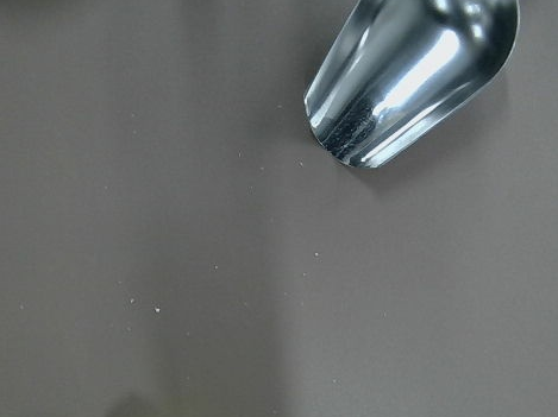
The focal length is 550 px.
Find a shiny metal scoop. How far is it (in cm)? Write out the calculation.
Position in the image: (417, 50)
Edges: (357, 4), (480, 90)
Apparent size = √((480 - 357)² + (90 - 4)²) = 150 px
True size ≈ 9.4 cm
Depth = focal length · true size / apparent size = 550 · 9.4 / 150 = 34.5 cm
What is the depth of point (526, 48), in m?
0.368
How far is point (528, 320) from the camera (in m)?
0.363
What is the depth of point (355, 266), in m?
0.375
